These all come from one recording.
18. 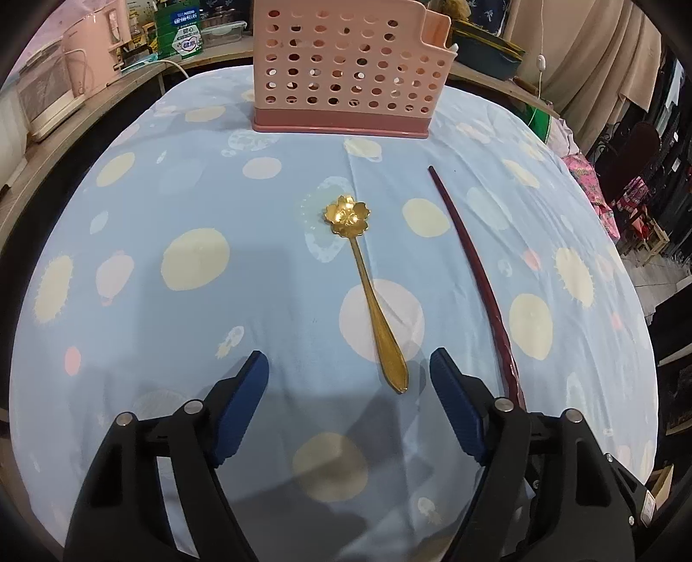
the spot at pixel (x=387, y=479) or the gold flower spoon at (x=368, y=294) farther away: The gold flower spoon at (x=368, y=294)
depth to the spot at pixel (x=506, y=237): 18.1 cm
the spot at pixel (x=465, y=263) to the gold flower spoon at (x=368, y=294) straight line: 7.1 cm
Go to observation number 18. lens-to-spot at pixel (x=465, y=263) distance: 16.2 cm
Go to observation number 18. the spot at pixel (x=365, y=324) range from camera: 13.5 cm
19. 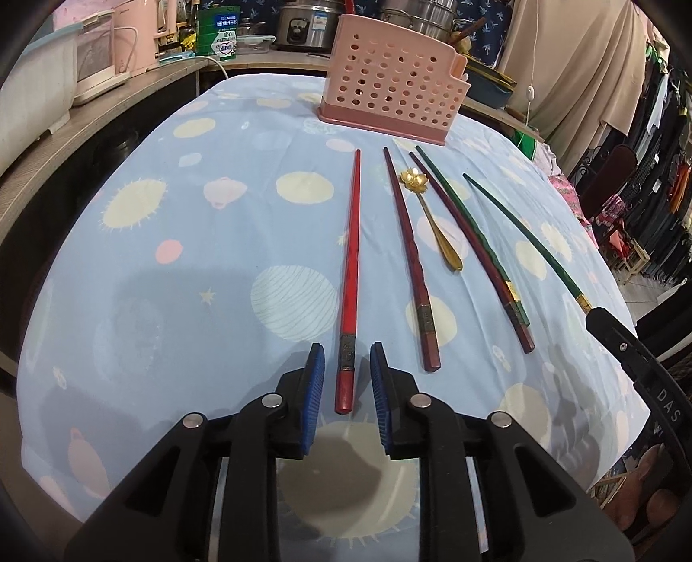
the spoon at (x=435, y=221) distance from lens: 20.9 cm
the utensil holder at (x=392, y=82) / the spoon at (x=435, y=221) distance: 18.9 cm
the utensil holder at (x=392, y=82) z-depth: 24.8 cm
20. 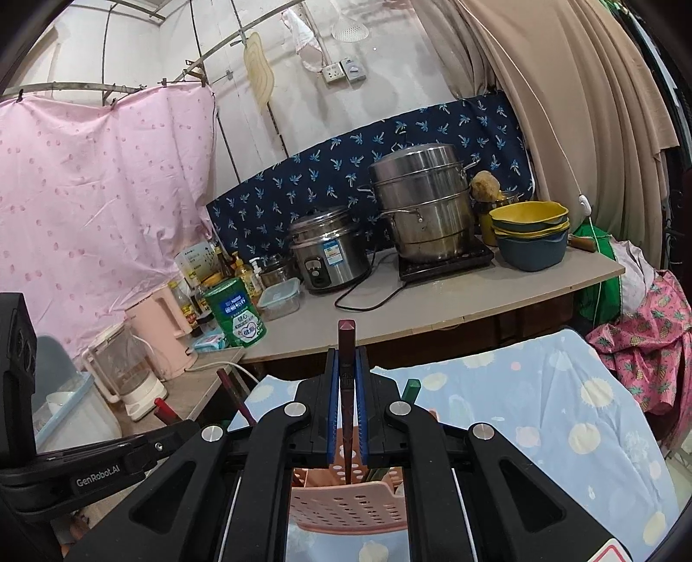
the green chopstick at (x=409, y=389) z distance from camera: 13.1 cm
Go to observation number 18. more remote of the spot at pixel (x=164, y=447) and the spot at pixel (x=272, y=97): The spot at pixel (x=272, y=97)
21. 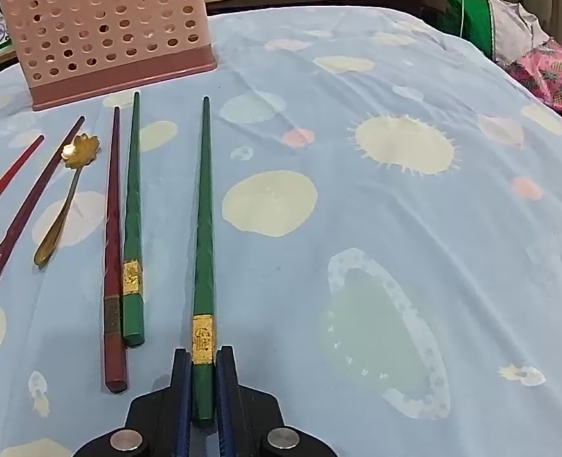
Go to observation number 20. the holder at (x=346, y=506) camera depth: 18.1 cm
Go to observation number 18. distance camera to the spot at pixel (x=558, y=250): 18.5 cm
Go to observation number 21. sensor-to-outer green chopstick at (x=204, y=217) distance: 17.6 cm
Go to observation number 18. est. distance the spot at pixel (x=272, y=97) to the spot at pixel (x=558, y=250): 29.5 cm
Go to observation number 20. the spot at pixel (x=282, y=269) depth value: 106.3 cm
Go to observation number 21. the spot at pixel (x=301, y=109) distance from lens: 25.9 cm
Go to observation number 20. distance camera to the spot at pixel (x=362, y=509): 18.4 cm
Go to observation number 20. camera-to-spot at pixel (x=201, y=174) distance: 104.8 cm
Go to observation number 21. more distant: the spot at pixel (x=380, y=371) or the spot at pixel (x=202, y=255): The spot at pixel (x=202, y=255)
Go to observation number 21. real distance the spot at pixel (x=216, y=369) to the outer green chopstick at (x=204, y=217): 8.3 cm
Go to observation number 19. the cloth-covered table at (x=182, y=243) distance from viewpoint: 14.6 cm
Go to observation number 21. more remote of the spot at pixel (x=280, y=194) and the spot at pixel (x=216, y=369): The spot at pixel (x=280, y=194)
